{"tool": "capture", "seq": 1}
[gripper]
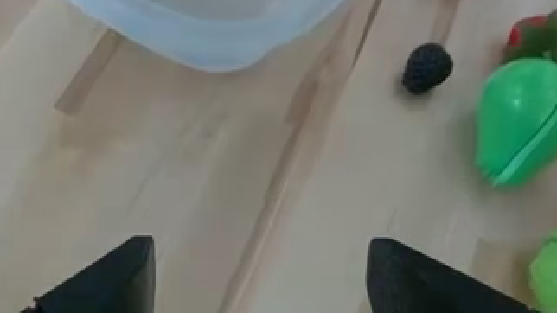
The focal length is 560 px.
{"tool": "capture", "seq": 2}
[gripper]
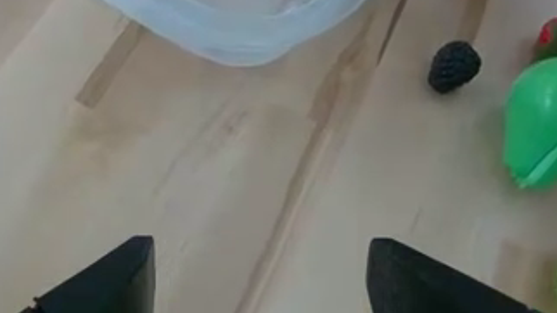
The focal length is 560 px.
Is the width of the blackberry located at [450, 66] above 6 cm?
no
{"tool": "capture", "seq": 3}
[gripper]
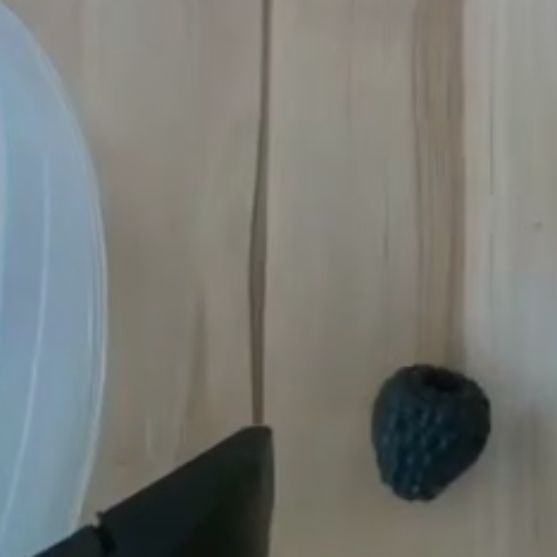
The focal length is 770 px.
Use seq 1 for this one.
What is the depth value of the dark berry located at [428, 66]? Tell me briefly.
Its depth is about 29.0 cm.
